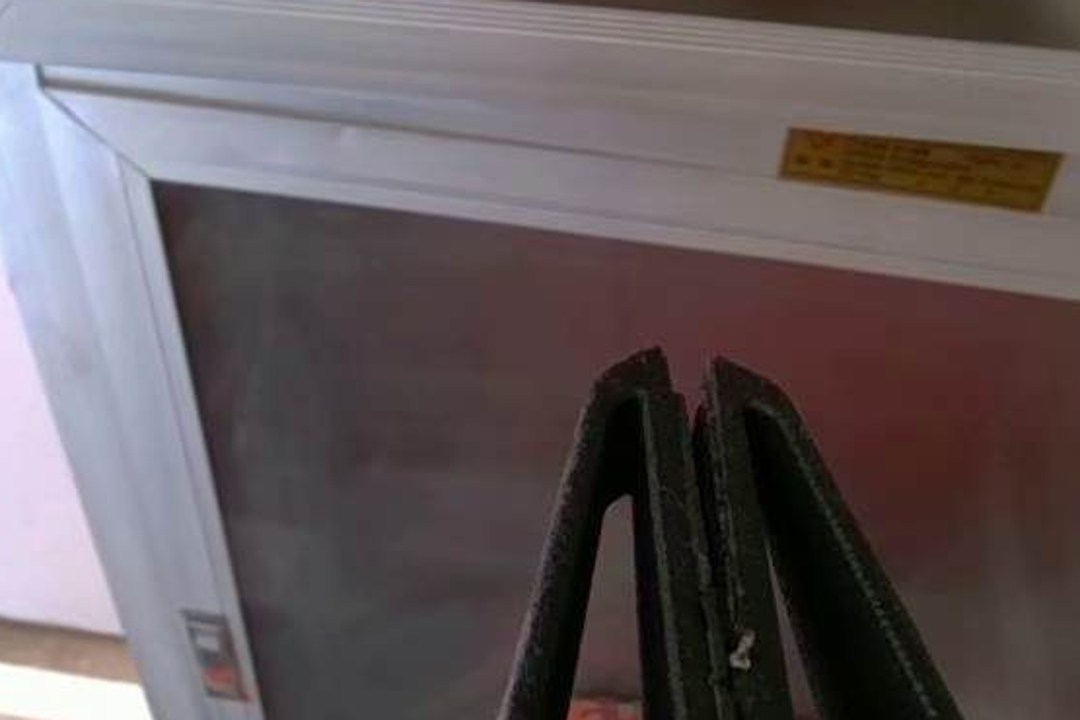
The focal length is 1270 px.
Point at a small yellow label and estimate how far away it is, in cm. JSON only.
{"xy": [985, 176], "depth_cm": 41.7}
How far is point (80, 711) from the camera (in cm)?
115.3
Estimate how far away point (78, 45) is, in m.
0.432
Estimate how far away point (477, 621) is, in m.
0.648
